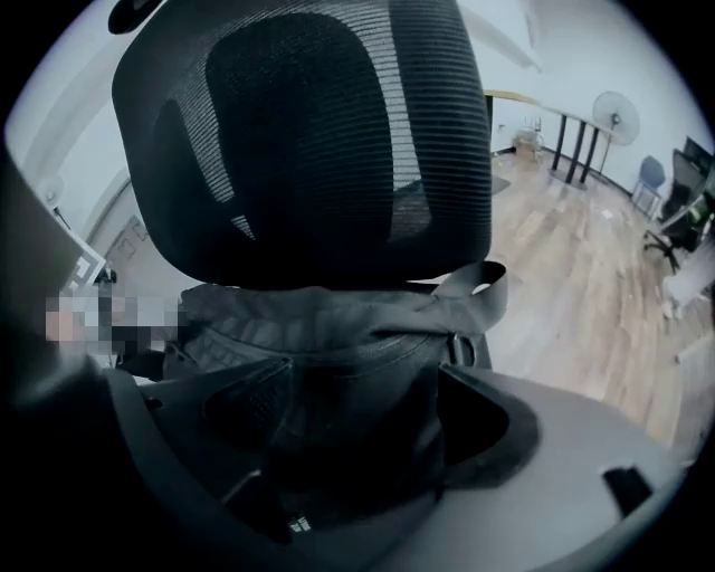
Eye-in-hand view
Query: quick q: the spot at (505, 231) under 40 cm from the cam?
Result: No
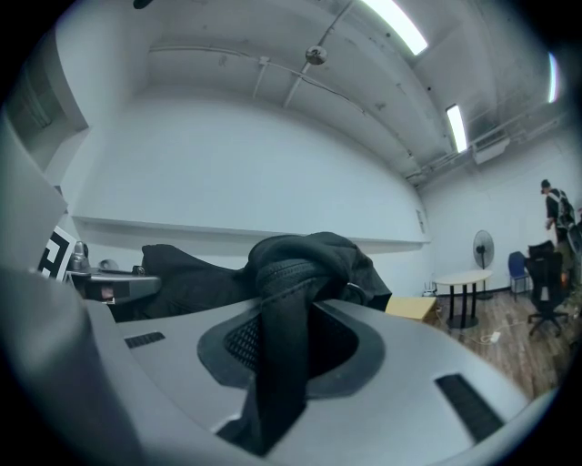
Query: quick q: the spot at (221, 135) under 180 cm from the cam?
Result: Yes
